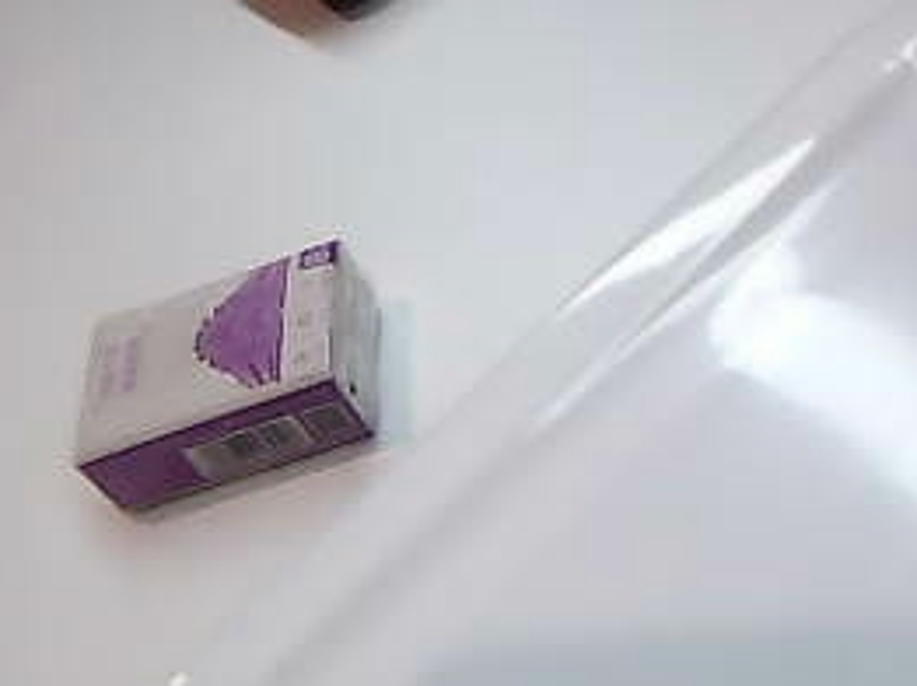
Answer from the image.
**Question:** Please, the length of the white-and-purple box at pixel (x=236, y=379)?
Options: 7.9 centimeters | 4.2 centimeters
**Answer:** 7.9 centimeters

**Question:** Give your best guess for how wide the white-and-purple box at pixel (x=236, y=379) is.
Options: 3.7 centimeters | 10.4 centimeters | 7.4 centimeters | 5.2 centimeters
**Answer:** 5.2 centimeters

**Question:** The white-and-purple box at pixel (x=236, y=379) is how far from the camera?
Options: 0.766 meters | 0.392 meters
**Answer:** 0.392 meters

